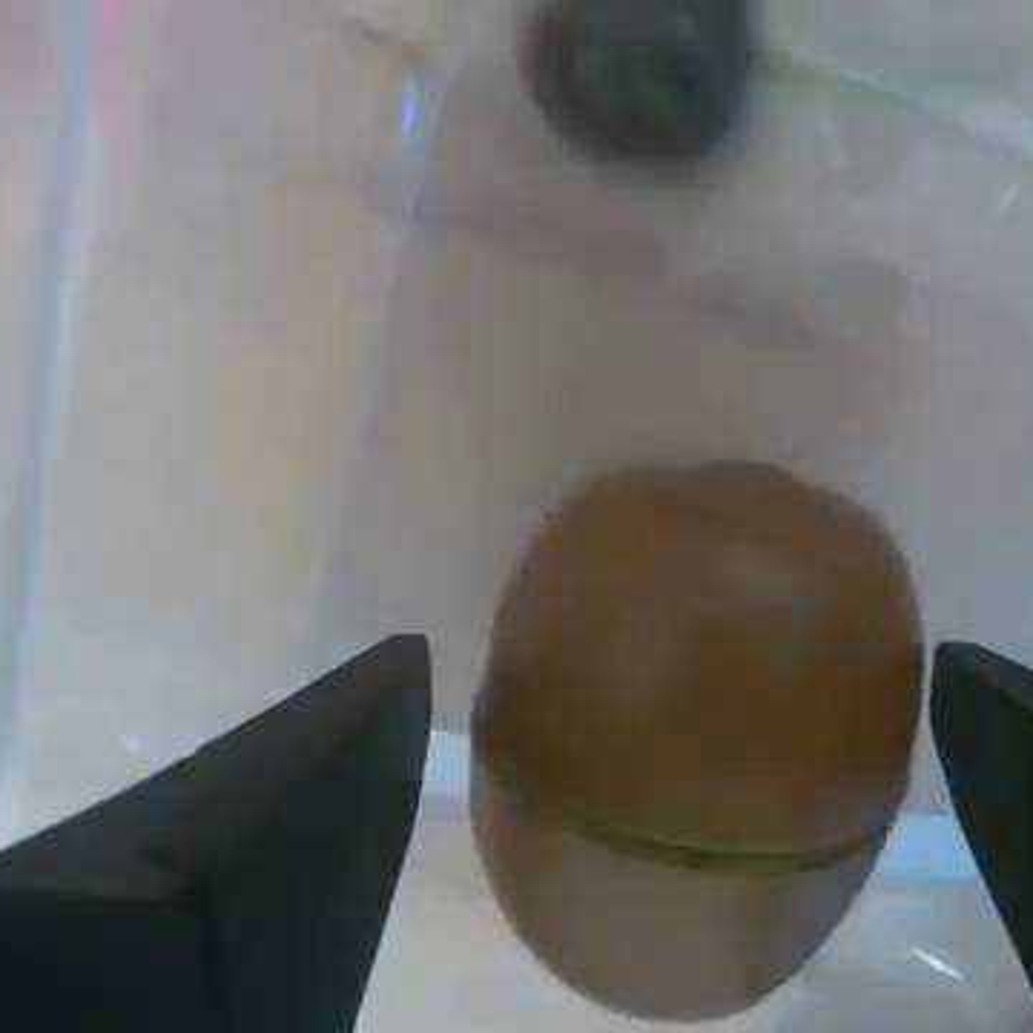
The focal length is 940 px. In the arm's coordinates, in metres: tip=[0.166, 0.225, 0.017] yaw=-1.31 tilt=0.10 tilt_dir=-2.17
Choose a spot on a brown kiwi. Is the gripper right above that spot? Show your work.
Brown kiwi: pixel (695, 733)
Where the gripper would land: (698, 676)
Error right in the image ≈ -0.003 m
Error up in the image ≈ 0.002 m
Image right, in the arm's axes = (cos(yaw), sin(yaw)) = (cos(-1.31), sin(-1.31)) = (0.258, -0.966)
Image up, in the arm's axes = (-sin(yaw), cos(yaw)) = (0.966, 0.258)
Move = error right * image right + error up * image up = -0.003 * (0.258, -0.966) + 0.002 * (0.966, 0.258) = (0.001, 0.003) m
Goal = tip + move = (0.166, 0.225) + (0.001, 0.003) = (0.167, 0.228) m
Distance to move = sqrt(0.001^2 + 0.003^2) = 0.003 m
Lined up (within 0.02 m)? 0.003 < 0.02, so yes
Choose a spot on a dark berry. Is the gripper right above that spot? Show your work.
Dark berry: pixel (624, 70)
Where the gripper would land: (698, 676)
Error right in the image ≈ -0.007 m
Error up in the image ≈ 0.064 m
Image right, in the arm's axes = (cos(yaw), sin(yaw)) = (cos(-1.31), sin(-1.31)) = (0.258, -0.966)
Image up, in the arm's axes = (-sin(yaw), cos(yaw)) = (0.966, 0.258)
Move = error right * image right + error up * image up = -0.007 * (0.258, -0.966) + 0.064 * (0.966, 0.258) = (0.060, 0.023) m
Goal = tip + move = (0.166, 0.225) + (0.060, 0.023) = (0.226, 0.248) m
Distance to move = sqrt(0.060^2 + 0.023^2) = 0.064 m
Lined up (within 0.02 m)? 0.064 >= 0.02, so no
